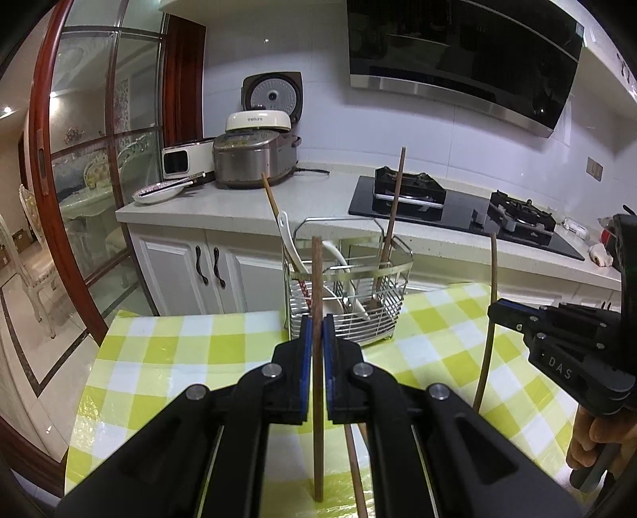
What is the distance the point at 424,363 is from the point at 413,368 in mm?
21

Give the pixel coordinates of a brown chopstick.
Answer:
(317,279)

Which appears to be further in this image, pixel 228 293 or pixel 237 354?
pixel 228 293

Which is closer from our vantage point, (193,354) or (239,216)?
(193,354)

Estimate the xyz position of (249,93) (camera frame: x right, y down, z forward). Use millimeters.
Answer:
(-288, -712, 824)

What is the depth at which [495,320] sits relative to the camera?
162mm

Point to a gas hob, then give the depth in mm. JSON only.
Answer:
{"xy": [458, 203], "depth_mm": 697}

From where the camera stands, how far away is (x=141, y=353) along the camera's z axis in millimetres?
299

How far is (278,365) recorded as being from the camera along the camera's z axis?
80mm

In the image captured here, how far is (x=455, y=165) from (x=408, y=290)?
2.243ft

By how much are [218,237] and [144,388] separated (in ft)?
1.413

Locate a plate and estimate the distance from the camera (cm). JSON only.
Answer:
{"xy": [157, 193], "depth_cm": 64.2}

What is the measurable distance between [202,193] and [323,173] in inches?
19.33

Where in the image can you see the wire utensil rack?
(348,295)

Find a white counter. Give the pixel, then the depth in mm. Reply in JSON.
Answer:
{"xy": [327, 203], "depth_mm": 616}

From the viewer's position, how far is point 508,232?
0.514 meters

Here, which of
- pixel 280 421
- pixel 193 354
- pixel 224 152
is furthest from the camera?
pixel 224 152

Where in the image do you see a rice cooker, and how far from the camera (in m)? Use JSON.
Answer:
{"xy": [255, 155], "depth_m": 0.664}

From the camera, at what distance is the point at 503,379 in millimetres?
269

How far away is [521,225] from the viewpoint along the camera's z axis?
57.7cm

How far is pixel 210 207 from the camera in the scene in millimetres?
603

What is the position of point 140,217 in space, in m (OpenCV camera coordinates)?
(-0.547, -0.140, 0.607)

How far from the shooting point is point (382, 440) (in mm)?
48
